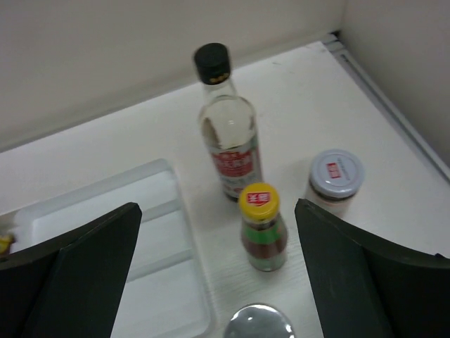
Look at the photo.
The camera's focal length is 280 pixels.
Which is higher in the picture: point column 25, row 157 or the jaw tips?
point column 25, row 157
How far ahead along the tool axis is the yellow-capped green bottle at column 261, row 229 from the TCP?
33 mm
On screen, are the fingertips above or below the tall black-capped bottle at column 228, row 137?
below
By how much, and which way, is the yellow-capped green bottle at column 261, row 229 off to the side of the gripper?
36 mm right
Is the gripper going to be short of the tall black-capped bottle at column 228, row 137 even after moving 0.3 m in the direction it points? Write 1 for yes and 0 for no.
0
